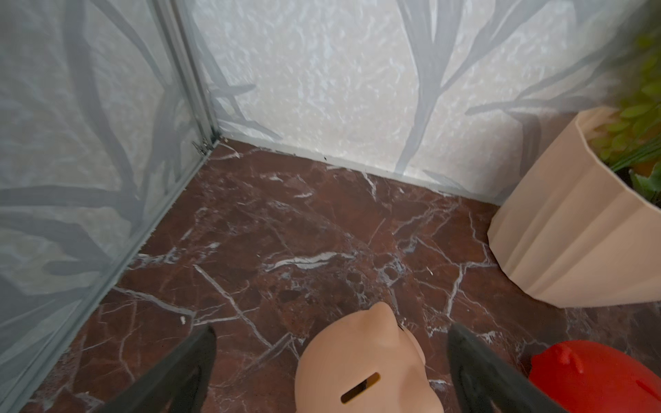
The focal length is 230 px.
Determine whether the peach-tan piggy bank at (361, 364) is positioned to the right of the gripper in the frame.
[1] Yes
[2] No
1
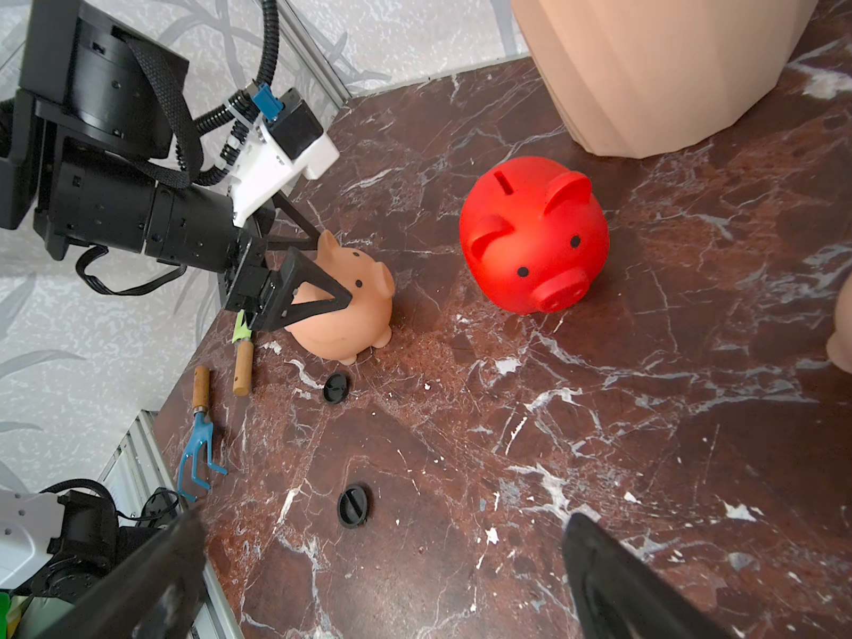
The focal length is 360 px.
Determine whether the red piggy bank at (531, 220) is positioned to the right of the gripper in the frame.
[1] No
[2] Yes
2
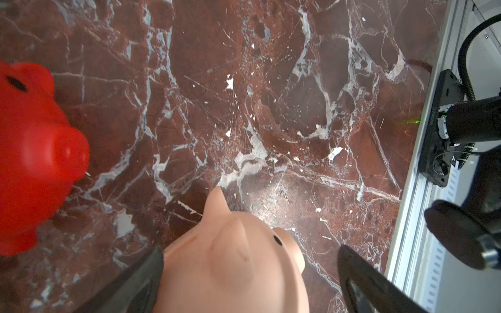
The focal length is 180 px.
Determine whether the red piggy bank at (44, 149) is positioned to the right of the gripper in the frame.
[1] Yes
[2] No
2
